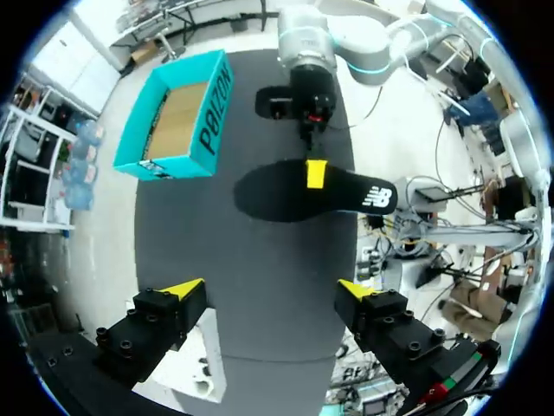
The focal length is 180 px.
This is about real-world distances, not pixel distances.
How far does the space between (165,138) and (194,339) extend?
630mm

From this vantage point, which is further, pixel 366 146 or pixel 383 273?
pixel 366 146

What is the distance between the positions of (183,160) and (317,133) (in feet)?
0.967

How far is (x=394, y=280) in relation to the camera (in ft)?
3.010

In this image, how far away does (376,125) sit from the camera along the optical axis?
4.309 feet

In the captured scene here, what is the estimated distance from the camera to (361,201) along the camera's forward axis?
0.252 meters

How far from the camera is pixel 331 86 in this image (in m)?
0.200

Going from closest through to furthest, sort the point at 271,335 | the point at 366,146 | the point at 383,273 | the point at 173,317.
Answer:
the point at 173,317, the point at 271,335, the point at 383,273, the point at 366,146

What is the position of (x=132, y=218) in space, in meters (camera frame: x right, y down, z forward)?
(-1.306, 0.055, 1.299)

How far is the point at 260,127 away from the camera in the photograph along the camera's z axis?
0.510 meters

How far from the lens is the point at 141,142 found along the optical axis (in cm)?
46.5

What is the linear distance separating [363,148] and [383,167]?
0.721 ft

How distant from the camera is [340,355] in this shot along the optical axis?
113.4 cm

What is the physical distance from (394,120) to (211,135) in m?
1.715

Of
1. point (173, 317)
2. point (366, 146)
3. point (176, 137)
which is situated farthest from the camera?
point (366, 146)

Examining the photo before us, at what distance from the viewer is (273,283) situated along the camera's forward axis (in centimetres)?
46.8

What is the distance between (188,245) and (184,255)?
1.26 inches

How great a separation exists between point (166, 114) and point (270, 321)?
0.782m

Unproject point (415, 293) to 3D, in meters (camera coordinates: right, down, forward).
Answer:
(1.228, 0.706, 1.138)

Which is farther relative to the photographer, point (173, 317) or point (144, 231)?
point (144, 231)

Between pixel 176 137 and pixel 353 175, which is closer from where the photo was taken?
pixel 353 175

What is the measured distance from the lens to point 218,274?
474 mm

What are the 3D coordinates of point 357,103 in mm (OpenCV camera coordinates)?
(757, -1006, 1346)
